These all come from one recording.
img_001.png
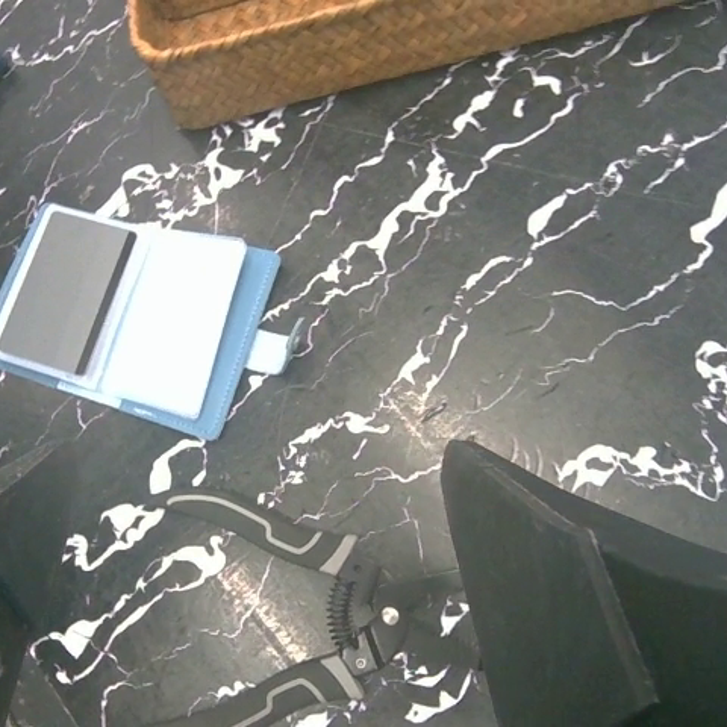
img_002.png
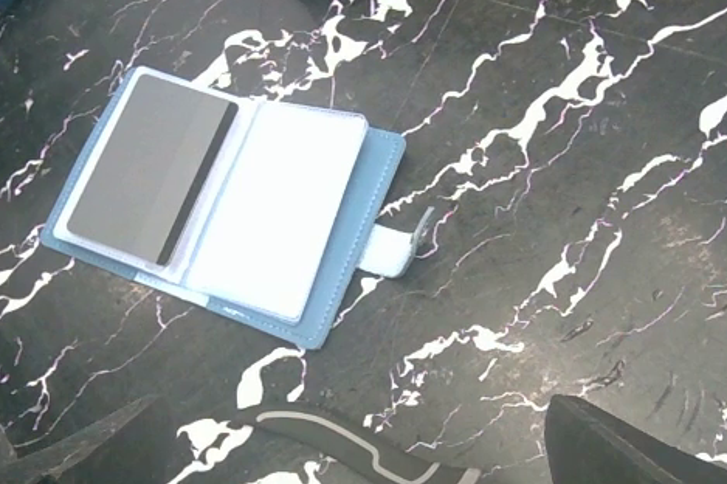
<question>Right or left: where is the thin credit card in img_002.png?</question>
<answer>left</answer>
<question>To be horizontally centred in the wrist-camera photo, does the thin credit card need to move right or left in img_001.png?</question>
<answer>right</answer>
